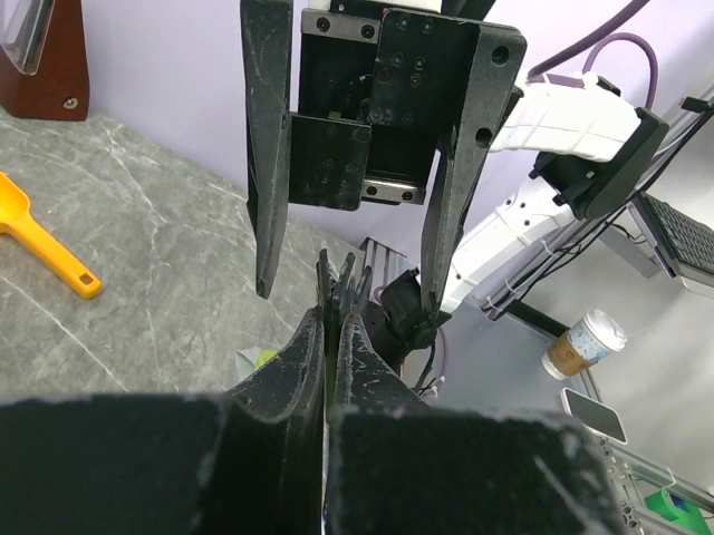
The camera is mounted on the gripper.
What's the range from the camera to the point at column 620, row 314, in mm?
989
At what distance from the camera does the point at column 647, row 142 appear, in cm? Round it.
42
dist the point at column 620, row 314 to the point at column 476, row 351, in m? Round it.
0.43
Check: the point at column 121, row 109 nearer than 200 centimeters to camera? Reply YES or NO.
YES
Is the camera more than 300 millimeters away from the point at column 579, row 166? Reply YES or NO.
YES
